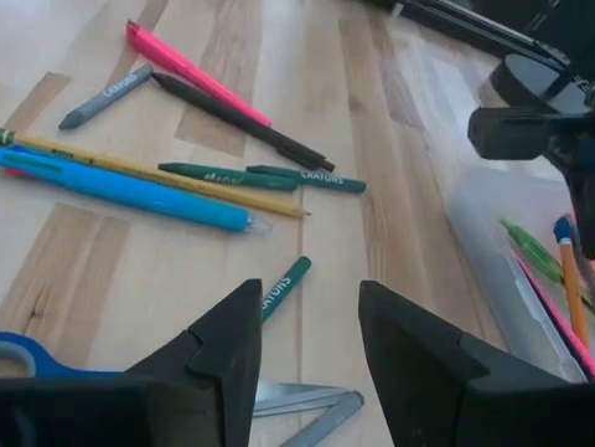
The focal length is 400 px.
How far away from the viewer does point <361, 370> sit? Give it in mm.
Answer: Maybe 205 mm.
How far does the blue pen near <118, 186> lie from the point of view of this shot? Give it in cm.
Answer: I'd say 20.3 cm.
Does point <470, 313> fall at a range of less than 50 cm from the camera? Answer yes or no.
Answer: yes
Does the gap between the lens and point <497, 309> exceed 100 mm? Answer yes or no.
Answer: yes
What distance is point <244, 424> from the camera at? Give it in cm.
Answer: I'd estimate 8.0 cm.
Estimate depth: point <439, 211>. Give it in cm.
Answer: Looks like 31.9 cm.
